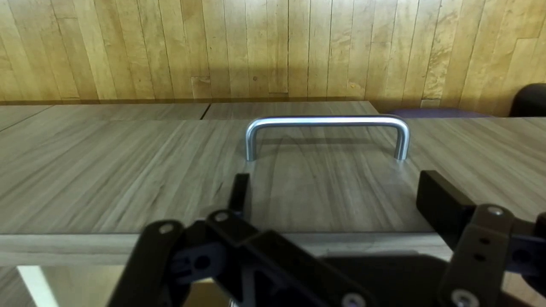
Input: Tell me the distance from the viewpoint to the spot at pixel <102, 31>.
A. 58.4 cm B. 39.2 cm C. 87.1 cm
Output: C
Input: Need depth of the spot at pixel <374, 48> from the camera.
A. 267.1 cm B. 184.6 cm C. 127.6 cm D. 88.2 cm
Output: D
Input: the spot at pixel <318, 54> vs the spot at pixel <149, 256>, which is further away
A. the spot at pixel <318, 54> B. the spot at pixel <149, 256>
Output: A
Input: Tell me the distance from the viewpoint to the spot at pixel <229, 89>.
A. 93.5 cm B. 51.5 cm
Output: A
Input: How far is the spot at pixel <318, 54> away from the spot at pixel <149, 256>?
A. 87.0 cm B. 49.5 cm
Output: A
